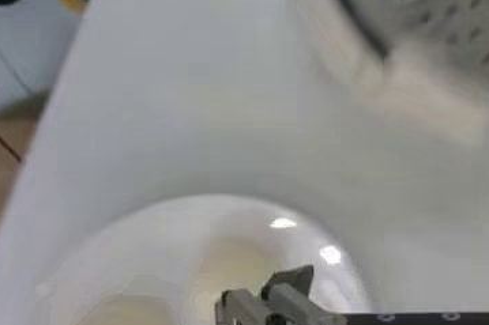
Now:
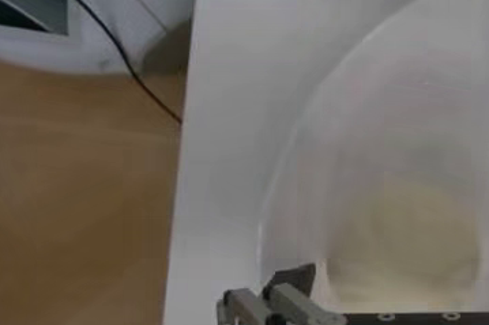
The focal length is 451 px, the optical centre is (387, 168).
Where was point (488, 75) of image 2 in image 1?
[194, 245]
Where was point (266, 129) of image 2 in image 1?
[44, 258]
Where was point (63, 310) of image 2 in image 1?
out of view
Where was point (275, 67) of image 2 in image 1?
[60, 222]
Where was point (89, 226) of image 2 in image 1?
out of view
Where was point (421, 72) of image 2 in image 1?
[150, 240]
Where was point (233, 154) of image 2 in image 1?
[17, 270]
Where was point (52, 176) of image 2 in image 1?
out of view
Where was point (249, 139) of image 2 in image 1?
[31, 262]
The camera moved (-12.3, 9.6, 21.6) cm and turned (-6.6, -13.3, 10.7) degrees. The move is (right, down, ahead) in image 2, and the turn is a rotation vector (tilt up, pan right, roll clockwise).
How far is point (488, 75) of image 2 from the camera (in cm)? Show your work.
In image 1: (194, 245)
Lens distortion: small
With the camera's turn undone = (194, 245) rotated by (6.6, 13.3, -10.7) degrees = (321, 212)
Disparity in x = 321 - 488 = -167 px
Pixels from centre = 321 - 387 = -66 px
Depth = (focal length * move right - pixels from centre * move ahead) / disparity = (451 * (-12.3) - (-66) * 21.6) / (-167) = (-5547.3 - (-1425.6)) / (-167) = -4121.7 / (-167) = 24.7 cm
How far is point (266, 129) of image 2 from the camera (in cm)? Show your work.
In image 1: (44, 258)
Lens distortion: too large to triangulate
Depth: about 23.9 cm
